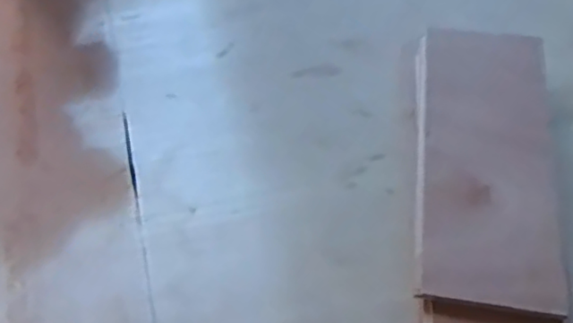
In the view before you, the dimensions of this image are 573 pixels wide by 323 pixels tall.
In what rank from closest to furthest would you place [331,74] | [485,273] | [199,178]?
[485,273] < [199,178] < [331,74]

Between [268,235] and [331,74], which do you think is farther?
[331,74]

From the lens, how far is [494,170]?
0.936m

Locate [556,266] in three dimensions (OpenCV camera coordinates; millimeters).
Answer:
(355, 142, 871)

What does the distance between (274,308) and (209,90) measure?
1.348 ft

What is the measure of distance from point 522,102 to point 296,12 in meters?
0.447

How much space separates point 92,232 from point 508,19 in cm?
84.3

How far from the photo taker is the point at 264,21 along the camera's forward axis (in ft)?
3.898

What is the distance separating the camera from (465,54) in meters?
1.031

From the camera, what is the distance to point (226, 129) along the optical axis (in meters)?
1.034

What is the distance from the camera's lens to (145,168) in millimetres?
992

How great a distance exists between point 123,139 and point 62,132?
111mm

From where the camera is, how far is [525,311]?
837 mm

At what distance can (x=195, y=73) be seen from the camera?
3.618 feet

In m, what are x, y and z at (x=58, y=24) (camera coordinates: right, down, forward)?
(-0.447, -0.269, 1.151)

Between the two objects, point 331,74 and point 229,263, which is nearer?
point 229,263

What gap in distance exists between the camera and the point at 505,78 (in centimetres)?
101.2

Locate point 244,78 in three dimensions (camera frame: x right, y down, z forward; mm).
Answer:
(-78, -149, 1102)

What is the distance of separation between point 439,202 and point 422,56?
0.878 ft

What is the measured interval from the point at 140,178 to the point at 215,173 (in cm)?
12.5

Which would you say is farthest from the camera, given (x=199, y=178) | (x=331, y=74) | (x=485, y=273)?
(x=331, y=74)

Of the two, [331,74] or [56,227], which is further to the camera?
[331,74]

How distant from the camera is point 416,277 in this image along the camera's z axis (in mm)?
854
